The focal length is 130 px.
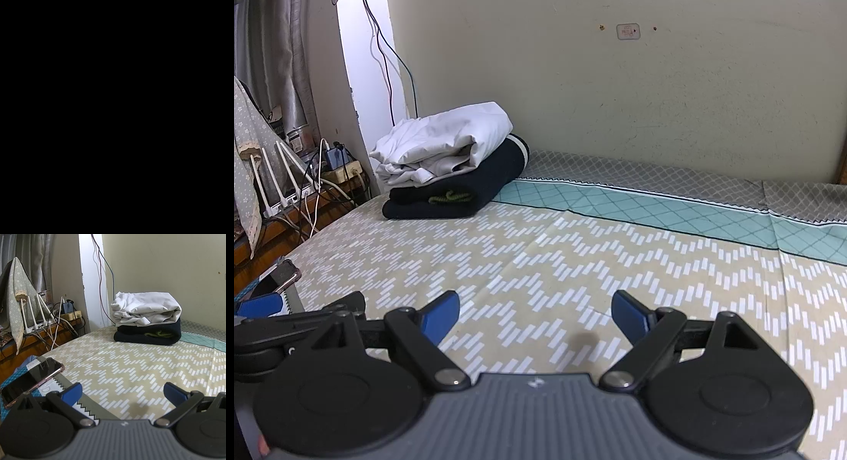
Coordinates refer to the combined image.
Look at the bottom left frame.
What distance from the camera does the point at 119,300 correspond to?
0.34 m

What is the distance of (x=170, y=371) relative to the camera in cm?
19.8

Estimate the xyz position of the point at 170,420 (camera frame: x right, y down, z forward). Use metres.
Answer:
(0.030, 0.039, 0.057)

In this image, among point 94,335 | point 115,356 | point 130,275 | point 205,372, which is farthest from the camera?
point 130,275

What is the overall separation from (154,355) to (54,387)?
0.20 meters

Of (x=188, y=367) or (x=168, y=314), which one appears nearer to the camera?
(x=188, y=367)

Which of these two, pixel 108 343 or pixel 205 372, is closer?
pixel 205 372

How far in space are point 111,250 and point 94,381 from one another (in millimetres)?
617

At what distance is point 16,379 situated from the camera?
209mm

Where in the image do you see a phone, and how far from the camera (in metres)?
(31, 380), 0.204 metres

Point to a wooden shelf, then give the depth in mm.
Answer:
(33, 338), 483 mm

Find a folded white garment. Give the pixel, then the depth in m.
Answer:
(146, 310), 0.308 m

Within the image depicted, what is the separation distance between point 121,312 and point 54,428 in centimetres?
30.6

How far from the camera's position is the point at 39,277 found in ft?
2.20

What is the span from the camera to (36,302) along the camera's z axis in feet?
1.82

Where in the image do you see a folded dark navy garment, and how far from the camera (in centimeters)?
(147, 336), 31.0 centimeters

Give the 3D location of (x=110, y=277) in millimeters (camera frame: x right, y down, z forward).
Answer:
(-17, -354, 593)

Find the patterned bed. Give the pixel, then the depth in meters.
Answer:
[139,364], 0.227 meters

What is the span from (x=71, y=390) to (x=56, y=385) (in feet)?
0.38

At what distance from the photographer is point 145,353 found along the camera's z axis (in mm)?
256

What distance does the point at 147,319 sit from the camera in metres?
0.31

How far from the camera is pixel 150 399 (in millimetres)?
155
